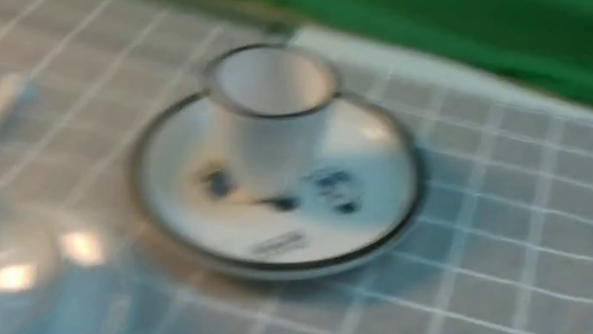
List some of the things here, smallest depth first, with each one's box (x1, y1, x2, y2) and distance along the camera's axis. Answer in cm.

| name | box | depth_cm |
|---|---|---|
| white cup | [206, 44, 339, 201] | 48.0 |
| white plate | [131, 94, 427, 280] | 52.2 |

